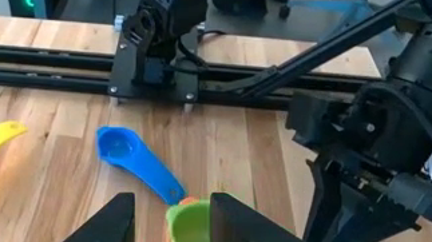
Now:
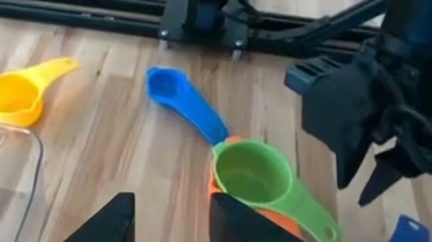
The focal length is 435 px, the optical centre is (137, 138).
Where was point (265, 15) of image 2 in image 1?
[214, 66]
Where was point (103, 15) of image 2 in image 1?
[50, 74]
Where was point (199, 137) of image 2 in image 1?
[155, 198]
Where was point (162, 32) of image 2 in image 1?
[111, 89]
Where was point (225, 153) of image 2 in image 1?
[181, 214]
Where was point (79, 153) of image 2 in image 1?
[27, 224]
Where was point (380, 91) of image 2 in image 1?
moved
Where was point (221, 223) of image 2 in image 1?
on the gripper
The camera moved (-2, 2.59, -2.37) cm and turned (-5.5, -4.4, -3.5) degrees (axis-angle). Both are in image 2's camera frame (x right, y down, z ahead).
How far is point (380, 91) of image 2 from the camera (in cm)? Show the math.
In image 1: it moved, so can't triangulate
Depth: about 29.8 cm
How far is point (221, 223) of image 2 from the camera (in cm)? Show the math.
In image 1: it moves with the camera, so can't triangulate
Depth: about 9.4 cm
